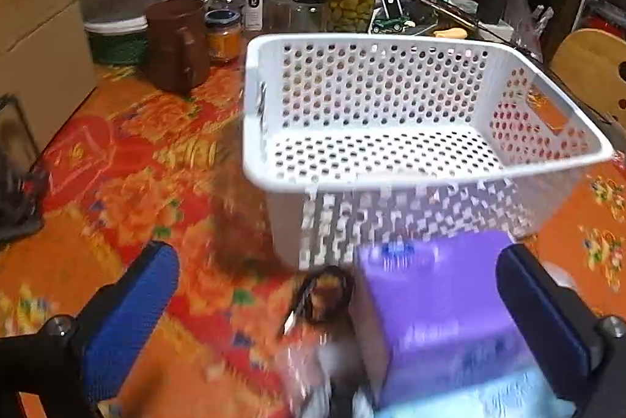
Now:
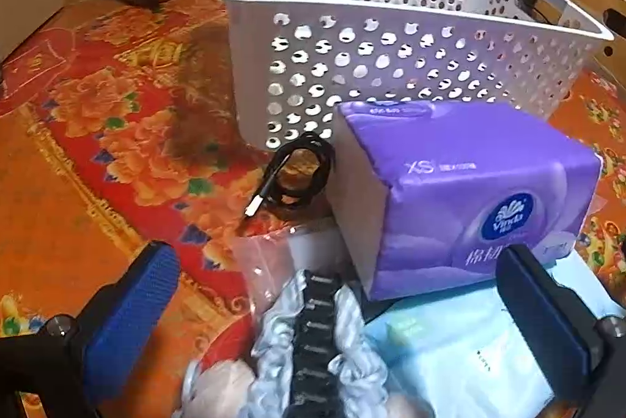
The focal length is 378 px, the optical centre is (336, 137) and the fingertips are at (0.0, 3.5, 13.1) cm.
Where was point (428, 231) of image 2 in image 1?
[421, 369]
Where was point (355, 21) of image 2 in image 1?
[371, 193]
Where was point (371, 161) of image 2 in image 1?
[381, 320]
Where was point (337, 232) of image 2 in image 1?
[356, 344]
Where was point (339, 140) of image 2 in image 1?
[359, 282]
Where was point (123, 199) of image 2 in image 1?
[179, 309]
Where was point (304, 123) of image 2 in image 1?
[331, 250]
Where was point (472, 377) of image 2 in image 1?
out of view
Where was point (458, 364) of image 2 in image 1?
out of view
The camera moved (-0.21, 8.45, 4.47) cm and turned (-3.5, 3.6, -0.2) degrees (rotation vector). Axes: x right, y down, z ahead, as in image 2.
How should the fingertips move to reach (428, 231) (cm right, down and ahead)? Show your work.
Same point in image 1: (421, 369)
Lens distortion: too large to triangulate
Estimated depth: about 14.9 cm
Right of the camera: about 3.8 cm
Down from the camera: about 3.9 cm
Offset = (right, down, depth) - fingertips = (3.8, 3.9, 14.9) - (0.0, 3.5, 13.1) = (3.8, 0.4, 1.8) cm
Between the fingers? no
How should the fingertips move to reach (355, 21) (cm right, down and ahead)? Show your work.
Same point in image 1: (371, 193)
Lens distortion: small
Corrected for the turn = (371, 193) rotated by (3.5, -3.6, 0.2) degrees = (347, 169)
Parallax in y = 169 - 21 = 148 px
Pixels from centre = 169 - 137 = 32 px
Depth = (focal length * move down - pixels from centre * move ahead) / parallax = (378 * 8.45 - 32 * 4.47) / 148 = (3194.1 - 143.04) / 148 = 3051.06 / 148 = 20.6 cm
Right of the camera: about 1.1 cm
Down from the camera: about -6.5 cm
Offset = (right, down, depth) - fingertips = (1.1, -6.5, 20.6) - (0.0, 3.5, 13.1) = (1.1, -10.0, 7.5) cm
Between the fingers? no
